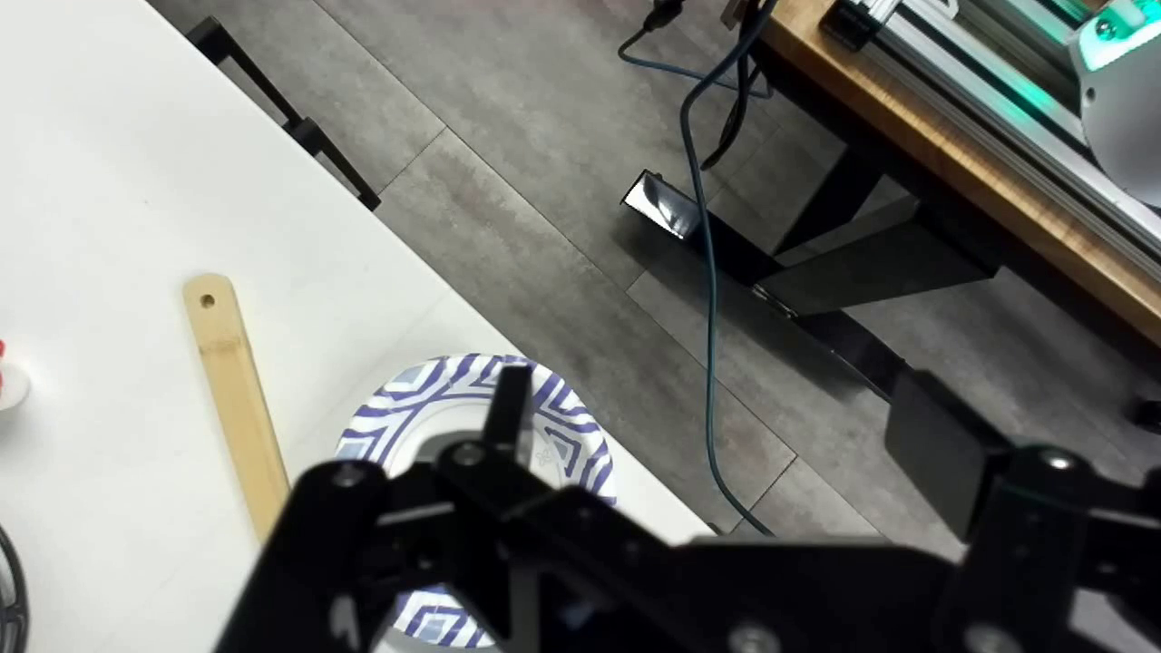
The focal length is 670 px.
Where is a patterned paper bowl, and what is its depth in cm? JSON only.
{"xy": [417, 385], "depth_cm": 34.9}
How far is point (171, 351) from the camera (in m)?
0.37
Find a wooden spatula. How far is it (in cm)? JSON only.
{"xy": [237, 404], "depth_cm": 36.7}
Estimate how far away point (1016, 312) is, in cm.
133.6
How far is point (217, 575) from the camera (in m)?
0.36
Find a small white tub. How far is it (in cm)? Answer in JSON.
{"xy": [12, 387], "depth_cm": 35.3}
